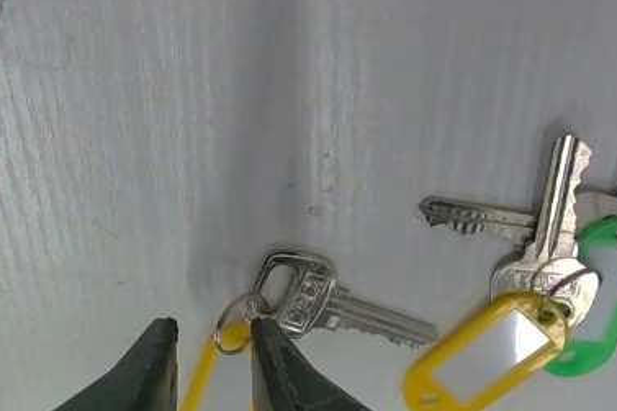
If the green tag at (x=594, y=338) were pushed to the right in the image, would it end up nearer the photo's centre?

no

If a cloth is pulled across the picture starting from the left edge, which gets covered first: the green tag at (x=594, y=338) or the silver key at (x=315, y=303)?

the silver key

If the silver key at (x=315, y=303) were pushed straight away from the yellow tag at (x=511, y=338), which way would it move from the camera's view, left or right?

left

